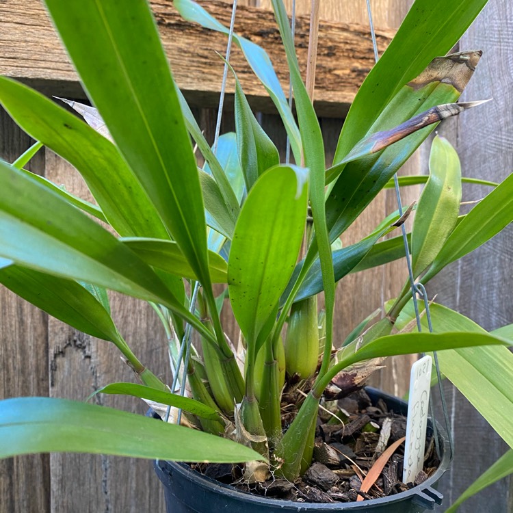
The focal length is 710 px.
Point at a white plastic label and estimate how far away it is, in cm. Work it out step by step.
Position in the image: (416, 418)
Edges: (410, 481), (423, 357)
Apparent size = sqrt((423 - 410)^2 + (481 - 357)^2) = 125 px
True size ≈ 9.6 cm
Distance = focal length * true size / apparent size = 710 * 9.6 / 125 = 54.5 cm
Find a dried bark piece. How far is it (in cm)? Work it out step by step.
Position in the image: (321, 476)
Edges: (306, 470), (336, 482)
Apparent size = sqrt((336 - 306)^2 + (482 - 470)^2) = 32 px
True size ≈ 2.6 cm
Distance = focal length * true size / apparent size = 710 * 2.6 / 32 = 57.7 cm
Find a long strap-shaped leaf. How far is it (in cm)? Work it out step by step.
Position in the image: (397, 154)
Edges: (309, 254), (472, 51)
Apparent size = sqrt((472 - 309)^2 + (254 - 51)^2) = 260 px
True size ≈ 21.2 cm
Distance = focal length * true size / apparent size = 710 * 21.2 / 260 = 57.9 cm
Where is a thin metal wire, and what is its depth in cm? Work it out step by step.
Position in the image: (436, 366)
Edges: (421, 283), (451, 458)
Apparent size = sqrt((451 - 421)^2 + (458 - 283)^2) = 178 px
True size ≈ 15.1 cm
Distance = focal length * true size / apparent size = 710 * 15.1 / 178 = 60.2 cm
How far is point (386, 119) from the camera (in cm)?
58.5
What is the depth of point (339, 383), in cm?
62.2
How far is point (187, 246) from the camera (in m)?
0.46
